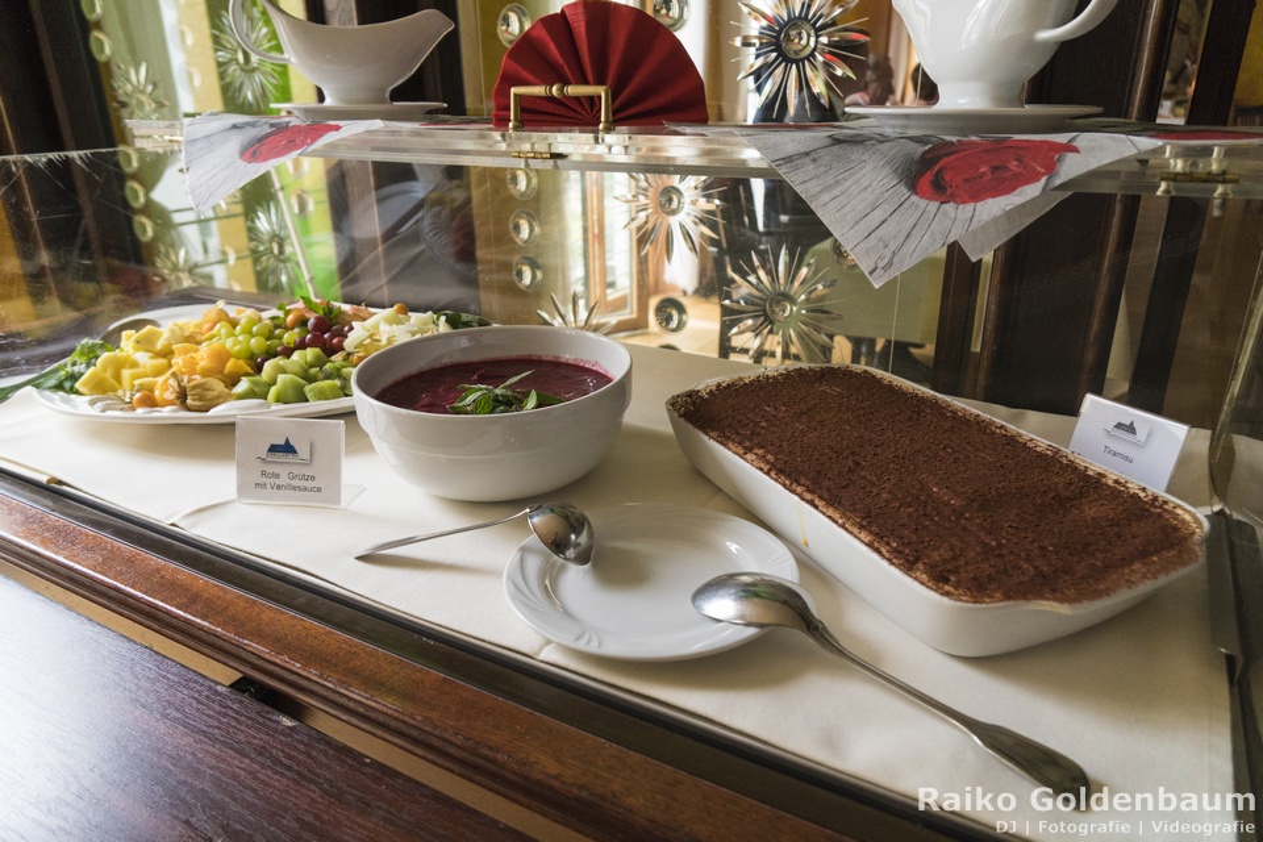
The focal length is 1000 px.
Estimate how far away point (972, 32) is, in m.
0.643
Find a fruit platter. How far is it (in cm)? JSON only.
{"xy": [236, 361], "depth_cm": 98.7}
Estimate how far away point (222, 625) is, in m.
0.668
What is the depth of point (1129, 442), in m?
0.715
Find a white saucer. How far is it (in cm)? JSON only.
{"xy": [643, 582], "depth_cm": 66.8}
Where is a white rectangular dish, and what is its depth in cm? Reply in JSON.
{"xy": [884, 575], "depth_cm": 59.8}
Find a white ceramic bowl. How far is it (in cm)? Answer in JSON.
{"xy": [499, 436], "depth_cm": 70.9}
